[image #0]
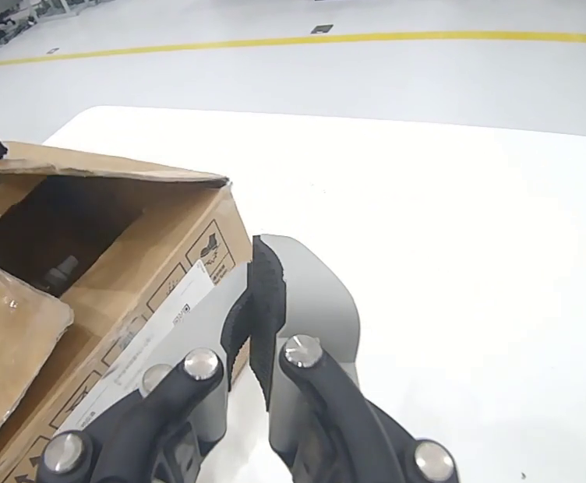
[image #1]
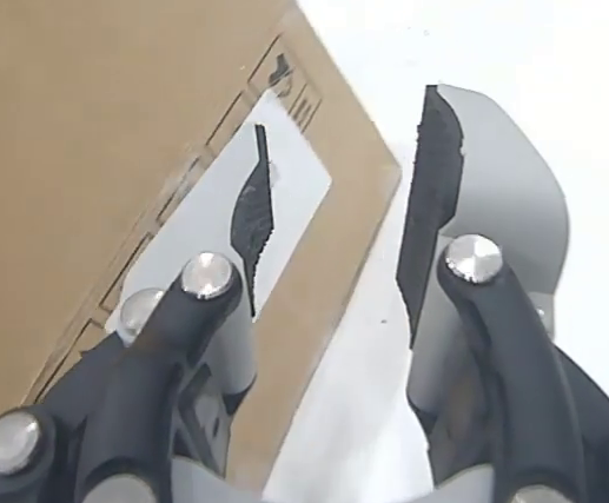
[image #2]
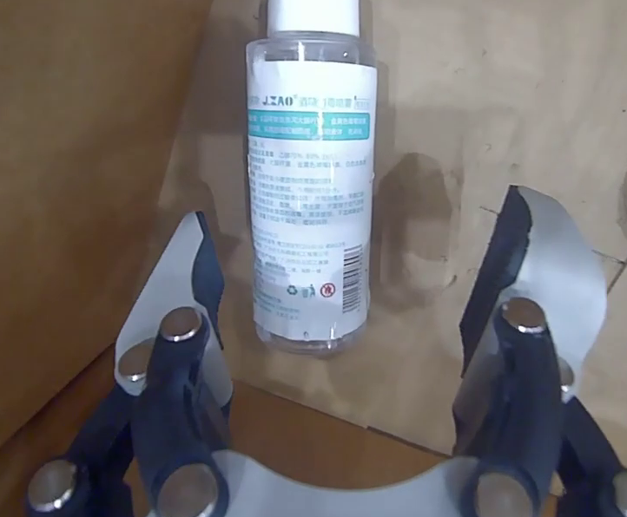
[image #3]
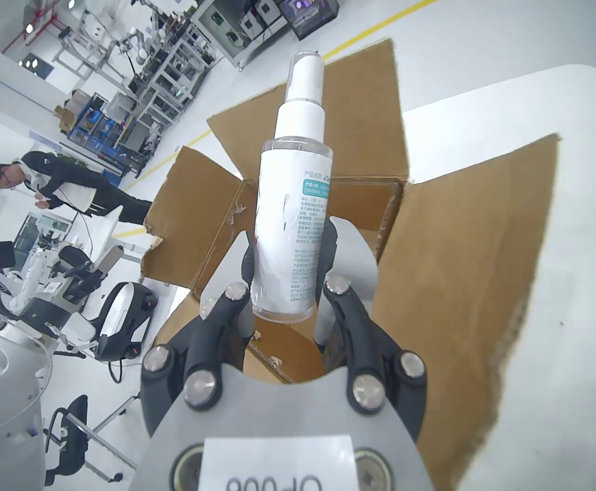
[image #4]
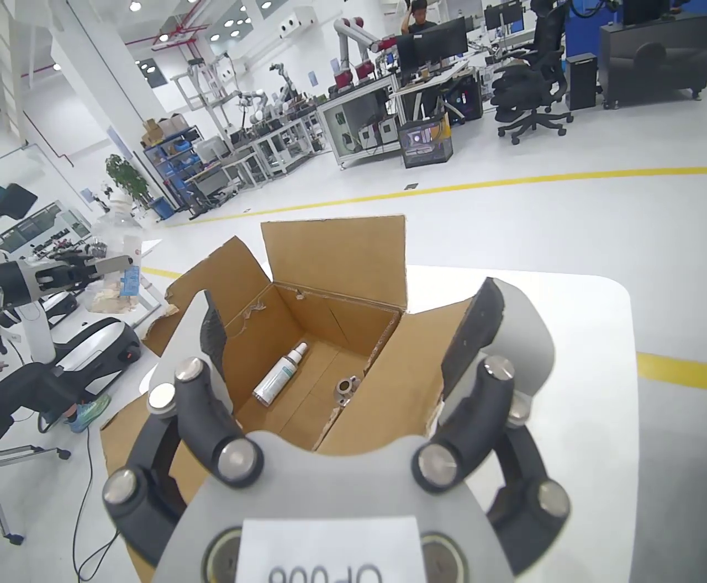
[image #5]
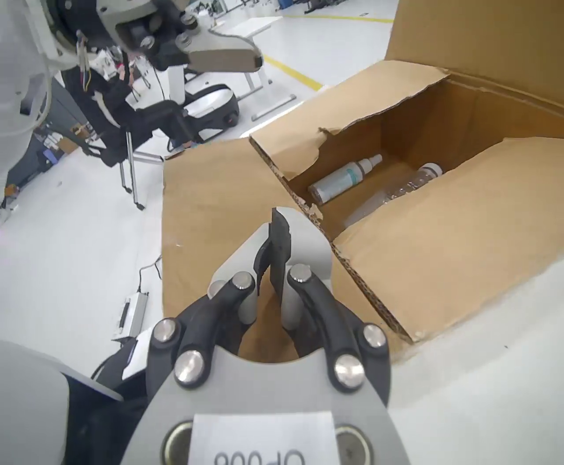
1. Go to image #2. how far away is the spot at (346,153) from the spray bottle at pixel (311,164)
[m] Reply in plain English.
Just about 0.01 meters.
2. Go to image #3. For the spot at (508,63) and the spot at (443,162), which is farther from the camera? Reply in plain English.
Probably the spot at (508,63).
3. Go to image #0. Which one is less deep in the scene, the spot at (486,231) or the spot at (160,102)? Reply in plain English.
Should be the spot at (486,231).
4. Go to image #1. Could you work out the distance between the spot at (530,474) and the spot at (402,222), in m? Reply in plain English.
Somewhere around 0.31 meters.
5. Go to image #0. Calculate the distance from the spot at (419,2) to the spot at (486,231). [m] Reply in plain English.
The distance is about 2.56 meters.
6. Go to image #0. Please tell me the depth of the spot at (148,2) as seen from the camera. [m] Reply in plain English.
Its depth is about 3.68 meters.
